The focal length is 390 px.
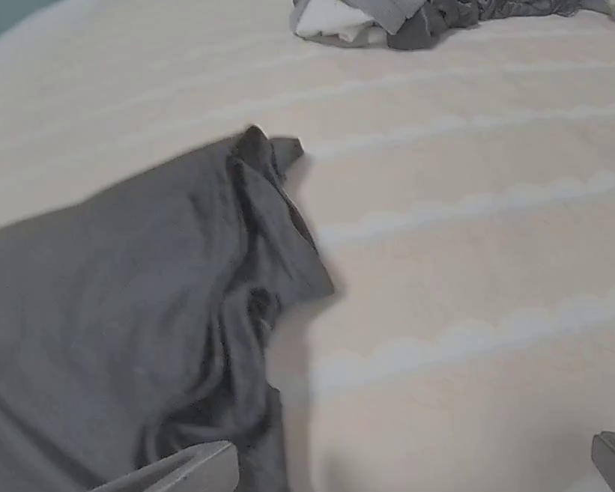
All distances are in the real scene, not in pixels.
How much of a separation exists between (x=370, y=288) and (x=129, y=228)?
144 mm

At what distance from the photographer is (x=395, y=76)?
0.986 ft

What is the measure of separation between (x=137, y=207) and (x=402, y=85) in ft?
0.693

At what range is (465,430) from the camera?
0.128m

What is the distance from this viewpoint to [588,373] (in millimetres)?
126

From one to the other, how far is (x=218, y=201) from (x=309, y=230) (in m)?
0.054

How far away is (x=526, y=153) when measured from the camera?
0.698 ft

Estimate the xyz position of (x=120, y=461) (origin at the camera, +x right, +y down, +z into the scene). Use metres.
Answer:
(-0.077, 0.082, 0.139)

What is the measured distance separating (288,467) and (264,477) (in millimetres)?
12

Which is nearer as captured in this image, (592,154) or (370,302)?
(370,302)

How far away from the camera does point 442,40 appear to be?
33.6 centimetres

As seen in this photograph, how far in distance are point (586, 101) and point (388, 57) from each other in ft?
0.578

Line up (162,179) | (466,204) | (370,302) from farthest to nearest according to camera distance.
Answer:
(162,179)
(466,204)
(370,302)

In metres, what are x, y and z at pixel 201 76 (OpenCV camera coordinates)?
(-0.111, -0.168, 0.378)

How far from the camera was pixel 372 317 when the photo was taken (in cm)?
17.0

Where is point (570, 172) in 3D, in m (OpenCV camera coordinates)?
(0.155, -0.046, 0.195)

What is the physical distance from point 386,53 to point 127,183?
0.245m

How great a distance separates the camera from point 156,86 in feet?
1.270

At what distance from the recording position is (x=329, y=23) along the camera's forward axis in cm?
34.2

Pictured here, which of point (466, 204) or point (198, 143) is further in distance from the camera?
point (198, 143)

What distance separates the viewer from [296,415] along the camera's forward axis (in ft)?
0.493

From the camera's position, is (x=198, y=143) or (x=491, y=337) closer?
(x=491, y=337)

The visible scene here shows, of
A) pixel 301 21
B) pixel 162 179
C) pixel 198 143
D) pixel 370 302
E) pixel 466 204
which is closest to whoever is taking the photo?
pixel 370 302
